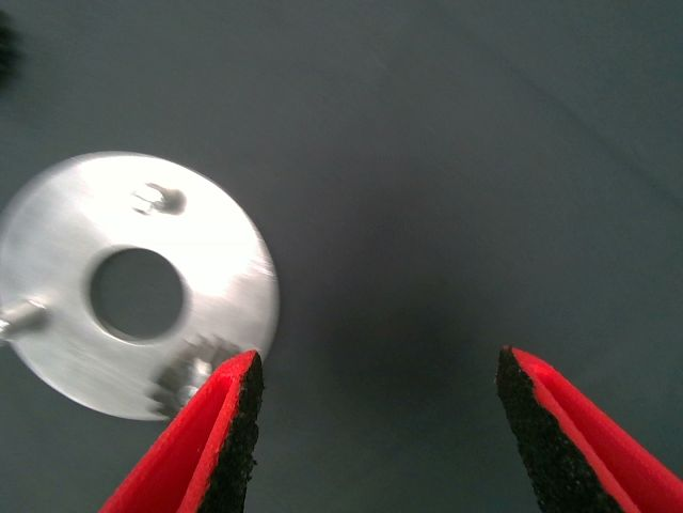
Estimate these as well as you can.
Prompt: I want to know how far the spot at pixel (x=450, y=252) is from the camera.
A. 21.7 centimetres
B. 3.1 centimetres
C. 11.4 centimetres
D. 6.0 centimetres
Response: A. 21.7 centimetres

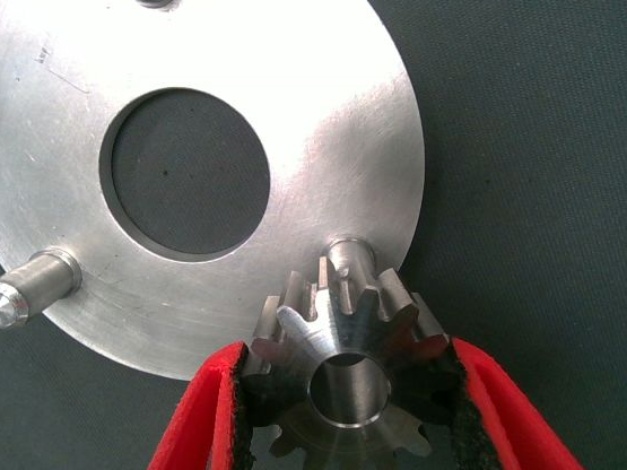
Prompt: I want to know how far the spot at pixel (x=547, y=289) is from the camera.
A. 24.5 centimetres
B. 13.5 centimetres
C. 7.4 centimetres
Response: B. 13.5 centimetres

